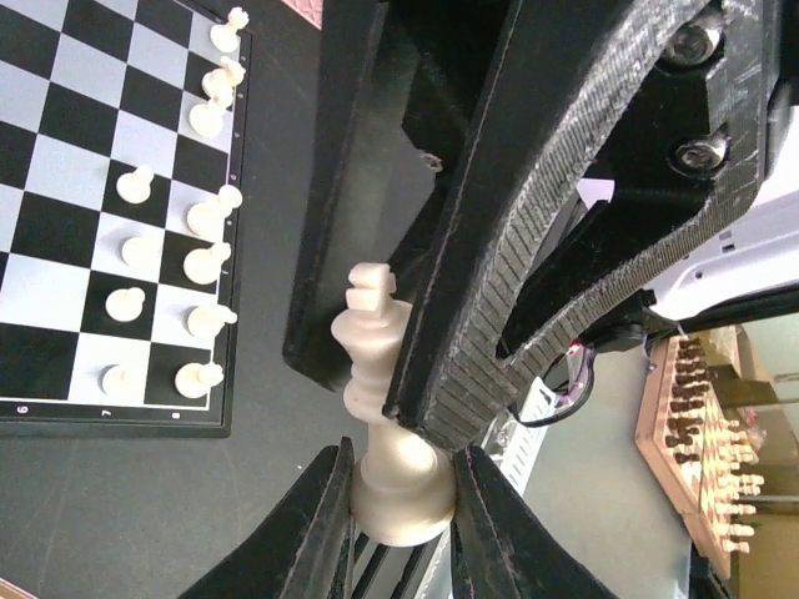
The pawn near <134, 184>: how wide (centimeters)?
~1.9 centimeters
